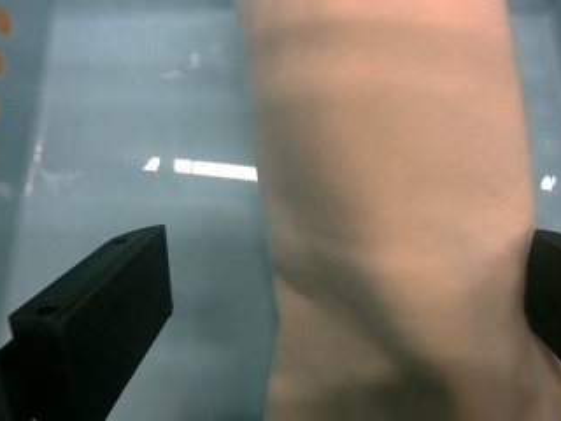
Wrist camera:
nearer to lens (the surface at (135, 306) / the surface at (239, 93)) - the surface at (135, 306)
the surface at (53, 220) observed depth - 5.2 in
the surface at (176, 293) range from camera - 4.9 in
the surface at (2, 288) camera distance - 5.0 in
the surface at (179, 53) camera distance - 5.7 in
distance from the surface at (176, 293) to the surface at (2, 288) - 2.2 in
depth reading for the surface at (28, 197) - 5.3 in
